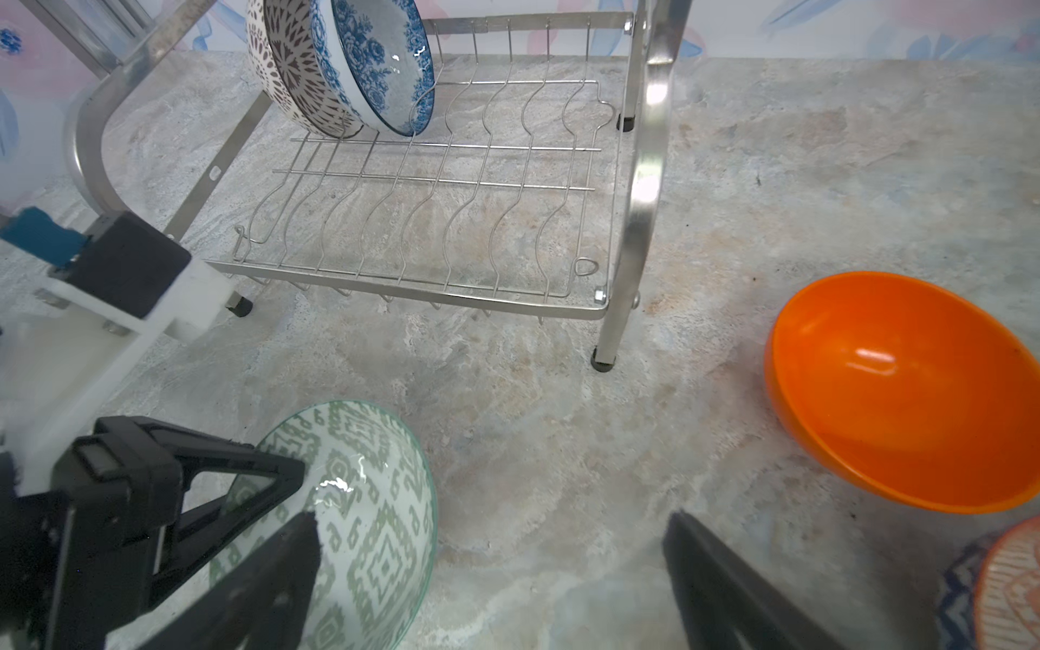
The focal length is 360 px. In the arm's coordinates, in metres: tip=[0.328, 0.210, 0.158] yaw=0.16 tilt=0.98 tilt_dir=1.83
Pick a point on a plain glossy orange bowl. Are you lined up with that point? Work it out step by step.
Plain glossy orange bowl: pixel (899, 392)
Where the gripper would land if lowered straight down: (531, 538)
Error right in the image ≈ 0.207 m
Error up in the image ≈ 0.068 m
Image right, in the arm's axes = (cos(yaw), sin(yaw)) = (cos(0.16), sin(0.16)) = (0.987, 0.159)
Image up, in the arm's axes = (-sin(yaw), cos(yaw)) = (-0.159, 0.987)
Move = error right × image right + error up × image up = 0.207 × (0.987, 0.159) + 0.068 × (-0.159, 0.987) = (0.193, 0.100) m
Goal = tip + move = (0.328, 0.210) + (0.193, 0.100) = (0.521, 0.310) m
Distance to move = √(0.193² + 0.100²) = 0.217 m
Lined up (within 0.02 m)? 0.217 ≥ 0.02, so no
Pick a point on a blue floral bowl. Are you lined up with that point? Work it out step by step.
Blue floral bowl: pixel (377, 62)
Where the gripper would land if lowered straight down: (531, 538)
Error right in the image ≈ -0.119 m
Error up in the image ≈ 0.346 m
Image right, in the arm's axes = (cos(yaw), sin(yaw)) = (cos(0.16), sin(0.16)) = (0.987, 0.159)
Image up, in the arm's axes = (-sin(yaw), cos(yaw)) = (-0.159, 0.987)
Move = error right × image right + error up × image up = -0.119 × (0.987, 0.159) + 0.346 × (-0.159, 0.987) = (-0.172, 0.323) m
Goal = tip + move = (0.328, 0.210) + (-0.172, 0.323) = (0.156, 0.533) m
Distance to move = √((-0.172)² + 0.323²) = 0.366 m
Lined up (within 0.02 m)? 0.366 ≥ 0.02, so no
